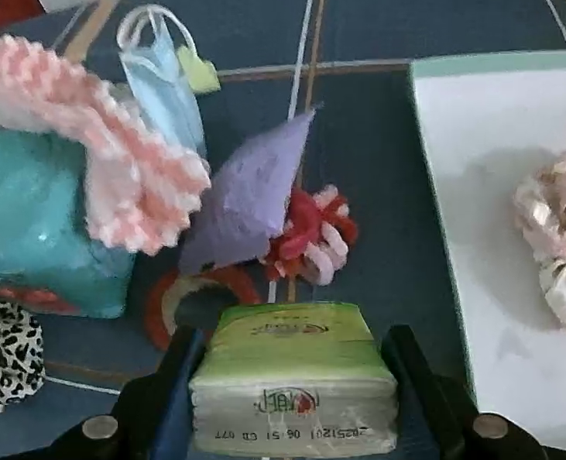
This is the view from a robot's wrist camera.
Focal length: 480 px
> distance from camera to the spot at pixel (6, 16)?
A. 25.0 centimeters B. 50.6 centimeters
B
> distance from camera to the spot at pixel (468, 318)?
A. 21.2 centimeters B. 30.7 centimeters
A
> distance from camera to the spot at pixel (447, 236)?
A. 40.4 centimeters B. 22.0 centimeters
B
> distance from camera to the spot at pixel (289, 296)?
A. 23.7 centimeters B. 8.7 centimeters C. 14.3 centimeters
A
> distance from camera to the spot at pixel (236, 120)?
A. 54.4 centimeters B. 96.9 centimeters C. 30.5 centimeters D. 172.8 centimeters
C
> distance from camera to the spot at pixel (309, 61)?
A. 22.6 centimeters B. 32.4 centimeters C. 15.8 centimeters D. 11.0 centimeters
B
